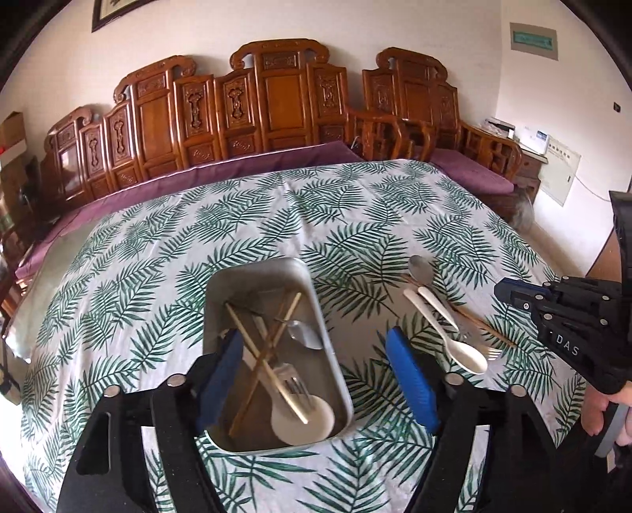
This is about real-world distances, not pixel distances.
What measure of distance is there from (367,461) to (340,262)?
0.27 m

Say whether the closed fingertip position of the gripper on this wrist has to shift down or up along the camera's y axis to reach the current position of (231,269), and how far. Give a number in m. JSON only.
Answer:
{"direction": "up", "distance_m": 0.034}

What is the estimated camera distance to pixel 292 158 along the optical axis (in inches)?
40.78

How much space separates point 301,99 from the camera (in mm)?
1046

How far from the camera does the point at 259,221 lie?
0.45 metres

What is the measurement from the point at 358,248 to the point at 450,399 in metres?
0.33

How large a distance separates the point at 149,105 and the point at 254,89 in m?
0.59

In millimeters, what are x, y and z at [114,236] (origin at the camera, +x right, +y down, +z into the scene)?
(-505, -80, 451)

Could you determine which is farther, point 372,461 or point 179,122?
point 179,122

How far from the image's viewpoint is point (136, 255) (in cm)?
39.6

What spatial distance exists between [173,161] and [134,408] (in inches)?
53.58

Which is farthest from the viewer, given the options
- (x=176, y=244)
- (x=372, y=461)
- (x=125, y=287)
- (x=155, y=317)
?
(x=176, y=244)

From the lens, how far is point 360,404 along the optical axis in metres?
0.22

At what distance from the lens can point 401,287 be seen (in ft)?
1.08

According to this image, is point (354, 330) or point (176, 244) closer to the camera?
point (354, 330)

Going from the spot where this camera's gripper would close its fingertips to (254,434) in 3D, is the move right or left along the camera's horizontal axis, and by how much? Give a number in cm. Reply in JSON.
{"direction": "left", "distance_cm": 5.9}

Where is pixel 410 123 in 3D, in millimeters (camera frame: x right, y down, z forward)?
(372, -573, 780)

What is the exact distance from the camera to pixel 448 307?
0.29 metres

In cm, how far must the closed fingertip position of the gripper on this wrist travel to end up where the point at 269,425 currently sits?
14.5

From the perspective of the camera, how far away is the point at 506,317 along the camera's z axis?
0.28m

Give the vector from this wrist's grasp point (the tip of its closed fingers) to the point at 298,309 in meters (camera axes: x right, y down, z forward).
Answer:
(-0.022, 0.016, 0.172)

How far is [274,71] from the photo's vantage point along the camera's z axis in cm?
93.4

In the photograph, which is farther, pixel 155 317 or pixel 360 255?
pixel 360 255

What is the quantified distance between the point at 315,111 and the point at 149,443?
1.39m

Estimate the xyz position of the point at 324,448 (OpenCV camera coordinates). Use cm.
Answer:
(0.9, 17.1, 18.4)

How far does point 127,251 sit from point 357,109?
1307mm

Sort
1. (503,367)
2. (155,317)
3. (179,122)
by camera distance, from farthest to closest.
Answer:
(179,122) → (155,317) → (503,367)
